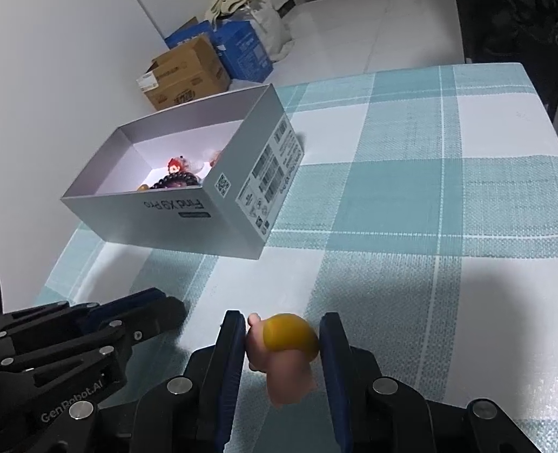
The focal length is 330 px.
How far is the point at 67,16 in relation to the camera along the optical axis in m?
0.79

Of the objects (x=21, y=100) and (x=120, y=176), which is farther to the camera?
(x=21, y=100)

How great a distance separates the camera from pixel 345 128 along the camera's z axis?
0.793 feet

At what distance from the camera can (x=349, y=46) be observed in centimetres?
129.7

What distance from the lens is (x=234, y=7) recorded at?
118.2cm

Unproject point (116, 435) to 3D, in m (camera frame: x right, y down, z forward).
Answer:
(-0.039, 0.049, 0.061)

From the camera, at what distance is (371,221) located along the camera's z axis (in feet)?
0.59

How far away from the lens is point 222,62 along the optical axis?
46.12 inches

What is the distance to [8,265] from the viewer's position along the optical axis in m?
0.74

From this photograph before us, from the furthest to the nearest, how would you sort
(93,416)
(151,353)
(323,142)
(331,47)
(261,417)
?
(331,47) > (323,142) > (151,353) > (261,417) > (93,416)

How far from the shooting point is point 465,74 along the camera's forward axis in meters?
0.23

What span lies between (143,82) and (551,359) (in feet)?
4.06

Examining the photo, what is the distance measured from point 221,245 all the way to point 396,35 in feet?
4.73

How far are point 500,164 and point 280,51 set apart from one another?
1.55m

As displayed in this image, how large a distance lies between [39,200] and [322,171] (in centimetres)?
97.8

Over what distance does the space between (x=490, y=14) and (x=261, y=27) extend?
4.081 ft

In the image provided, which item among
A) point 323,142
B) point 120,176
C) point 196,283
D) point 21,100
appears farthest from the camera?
point 21,100

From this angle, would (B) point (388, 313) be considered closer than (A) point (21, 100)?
Yes

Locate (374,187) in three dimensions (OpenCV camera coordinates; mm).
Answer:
(57, -24, 193)

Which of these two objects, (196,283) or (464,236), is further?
(196,283)

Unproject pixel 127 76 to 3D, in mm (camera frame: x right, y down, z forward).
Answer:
(-562, -557, 1055)

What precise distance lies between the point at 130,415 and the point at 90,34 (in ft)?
4.12

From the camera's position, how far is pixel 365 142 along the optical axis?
22.3 cm
